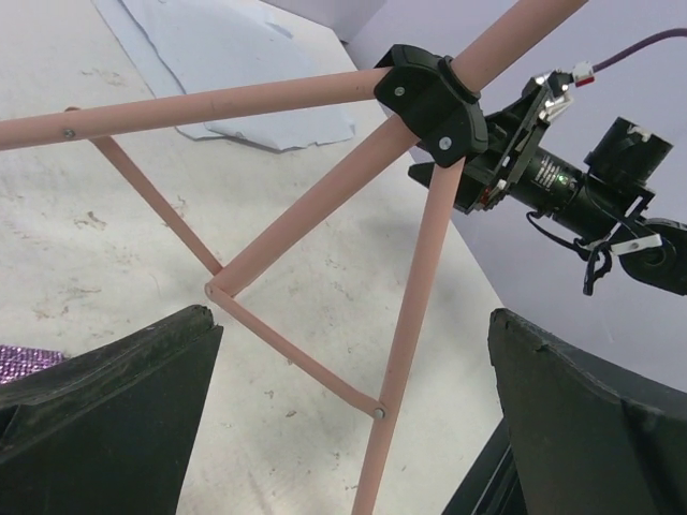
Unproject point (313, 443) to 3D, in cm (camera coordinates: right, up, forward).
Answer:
(-2.3, -15.0, 37.4)

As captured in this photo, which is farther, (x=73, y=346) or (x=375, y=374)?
(x=375, y=374)

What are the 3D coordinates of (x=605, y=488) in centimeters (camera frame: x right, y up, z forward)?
(4.3, -3.8, 7.2)

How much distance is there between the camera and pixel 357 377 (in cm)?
44.8

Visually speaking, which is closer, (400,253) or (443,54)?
(400,253)

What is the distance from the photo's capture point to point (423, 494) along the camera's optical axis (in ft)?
1.403

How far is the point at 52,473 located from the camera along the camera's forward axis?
0.075 m

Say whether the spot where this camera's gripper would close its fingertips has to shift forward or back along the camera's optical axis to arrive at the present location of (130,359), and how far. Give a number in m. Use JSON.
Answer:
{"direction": "back", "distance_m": 0.050}

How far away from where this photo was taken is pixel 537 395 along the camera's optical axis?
0.103 meters

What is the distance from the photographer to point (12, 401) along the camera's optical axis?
7.4 cm

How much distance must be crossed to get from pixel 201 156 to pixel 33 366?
0.883 ft

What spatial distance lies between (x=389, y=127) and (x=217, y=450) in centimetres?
24.1

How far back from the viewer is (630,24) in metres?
0.651

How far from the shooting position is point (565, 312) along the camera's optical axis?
0.770 meters

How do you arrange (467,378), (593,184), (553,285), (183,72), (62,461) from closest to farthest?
(62,461), (593,184), (183,72), (467,378), (553,285)

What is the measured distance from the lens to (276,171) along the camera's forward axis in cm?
52.5

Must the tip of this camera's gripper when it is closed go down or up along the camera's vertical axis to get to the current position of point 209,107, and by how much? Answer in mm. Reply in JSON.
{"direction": "up", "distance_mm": 85}

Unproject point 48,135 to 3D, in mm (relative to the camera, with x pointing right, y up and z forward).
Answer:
(-134, 56, 217)

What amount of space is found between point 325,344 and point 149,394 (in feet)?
1.110

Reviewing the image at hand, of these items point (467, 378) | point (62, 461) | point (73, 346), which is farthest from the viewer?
point (467, 378)

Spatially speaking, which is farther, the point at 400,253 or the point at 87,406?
the point at 400,253

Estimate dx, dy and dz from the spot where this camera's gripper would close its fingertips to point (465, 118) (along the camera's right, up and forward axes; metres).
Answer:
(0.052, 0.081, 0.056)

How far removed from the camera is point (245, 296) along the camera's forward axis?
404 mm

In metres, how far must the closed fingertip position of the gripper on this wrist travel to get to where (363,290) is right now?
0.374

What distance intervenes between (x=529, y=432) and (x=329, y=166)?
0.526 metres

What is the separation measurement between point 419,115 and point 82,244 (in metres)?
0.252

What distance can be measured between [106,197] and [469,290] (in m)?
0.518
